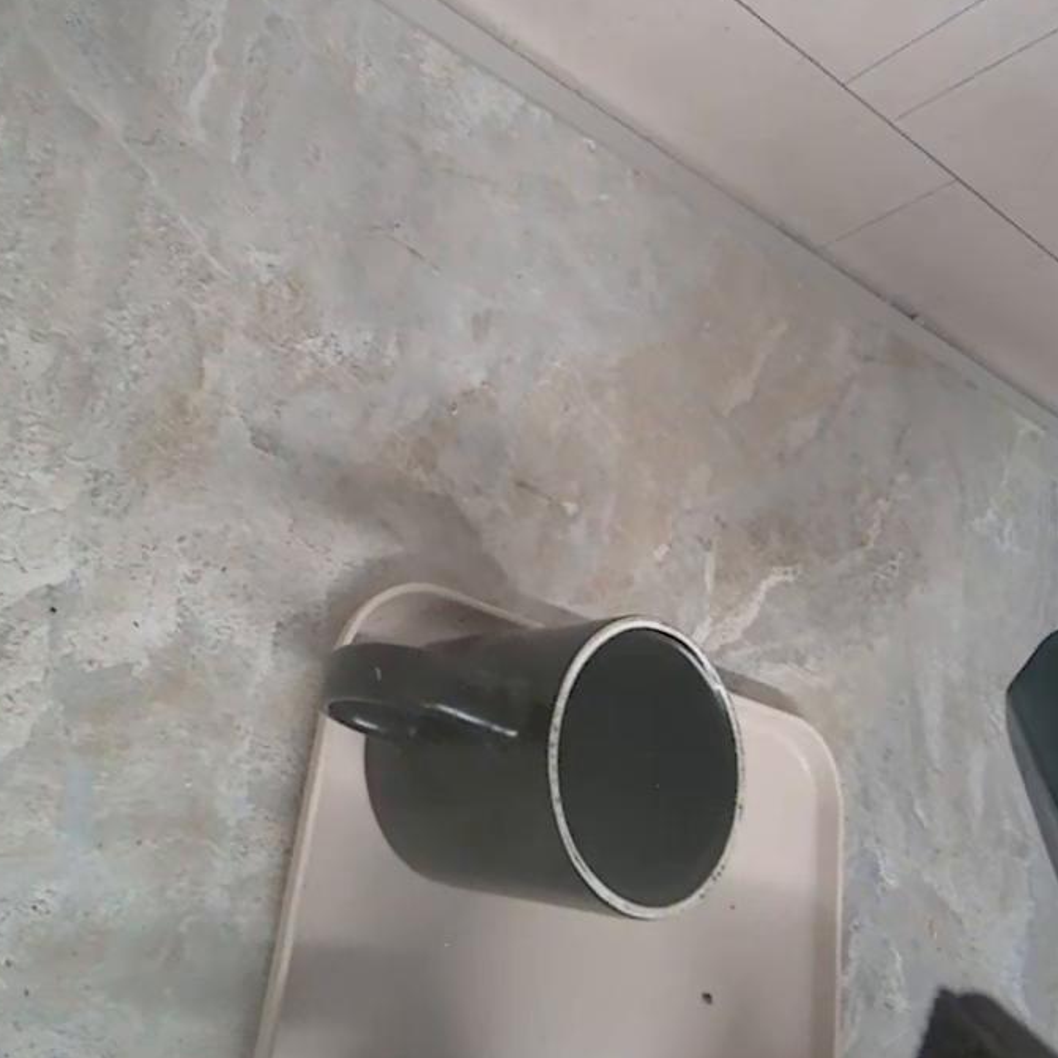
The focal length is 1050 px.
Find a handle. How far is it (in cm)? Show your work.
Location: (398, 691)
Opposite edges: (323, 690), (503, 693)
Apparent size = sqrt((503 - 323)^2 + (693 - 690)^2) = 180 px
Real size: about 5.4 cm
Depth = focal length * real size / apparent size = 1050 * 5.4 / 180 = 31.5 cm
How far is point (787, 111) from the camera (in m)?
0.53
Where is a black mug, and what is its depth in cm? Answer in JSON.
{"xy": [544, 745], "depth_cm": 28.8}
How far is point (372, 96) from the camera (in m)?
0.43
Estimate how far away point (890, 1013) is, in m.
0.50
